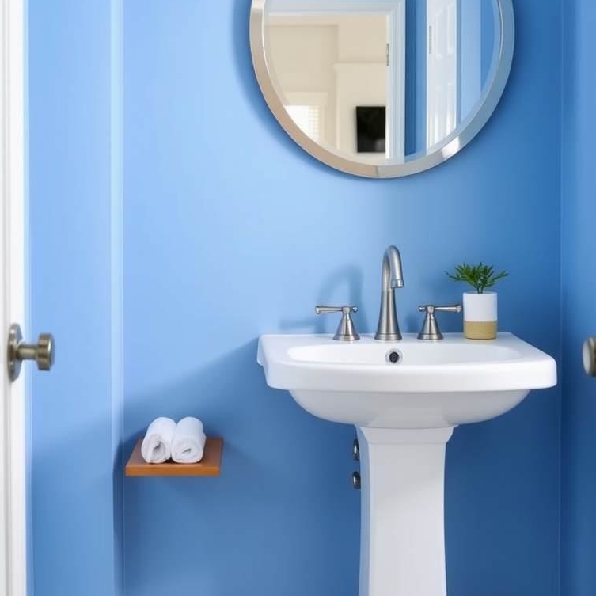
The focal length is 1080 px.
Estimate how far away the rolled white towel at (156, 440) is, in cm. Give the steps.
Opposite edges: (162, 416), (153, 463)
Actual span ≈ 10.5 cm
Span in pixels = √((162 - 153)² + (463 - 416)²) = 48 px
Distance from the camera = focal length · actual span / span in pixels = 1080 · 10.5 / 48 = 236.2 cm
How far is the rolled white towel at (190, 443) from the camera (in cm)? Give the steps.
Opposite edges: (188, 416), (188, 464)
Actual span ≈ 10.4 cm
Span in pixels = 464 - 416 = 48 px
Distance from the camera = focal length · actual span / span in pixels = 1080 · 10.4 / 48 = 234.0 cm
